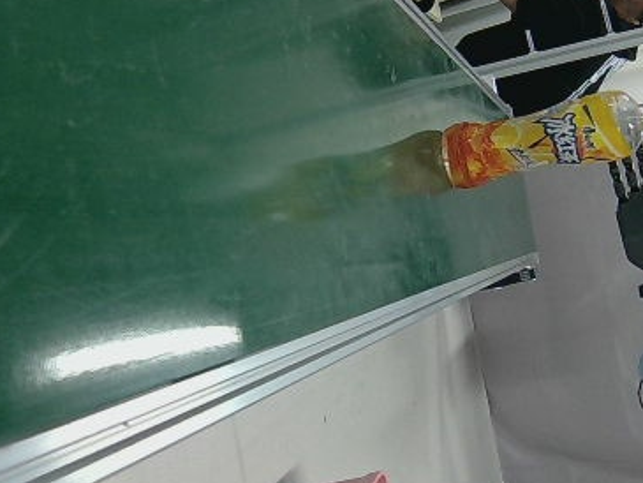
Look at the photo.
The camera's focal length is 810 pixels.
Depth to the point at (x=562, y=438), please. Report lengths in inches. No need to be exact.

67 inches

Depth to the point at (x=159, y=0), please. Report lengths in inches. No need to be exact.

12 inches

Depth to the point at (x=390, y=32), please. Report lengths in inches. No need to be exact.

25 inches

